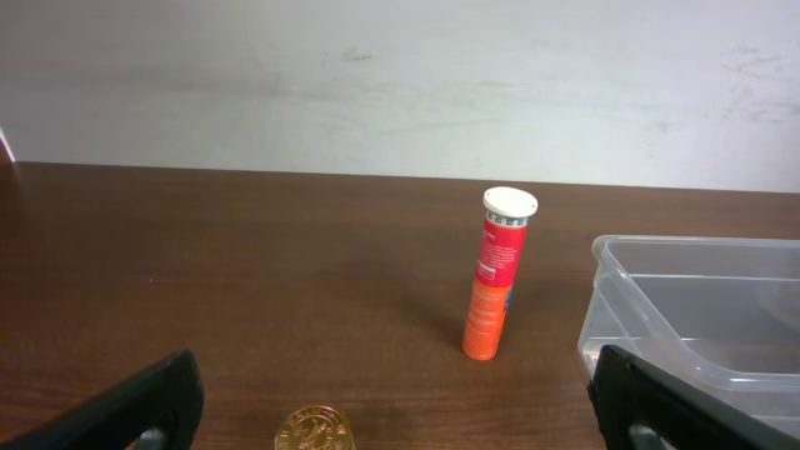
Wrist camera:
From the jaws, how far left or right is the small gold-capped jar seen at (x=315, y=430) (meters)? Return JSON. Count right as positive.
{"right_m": -0.043}

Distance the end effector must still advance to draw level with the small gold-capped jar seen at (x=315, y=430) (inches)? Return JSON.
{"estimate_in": 2.7}

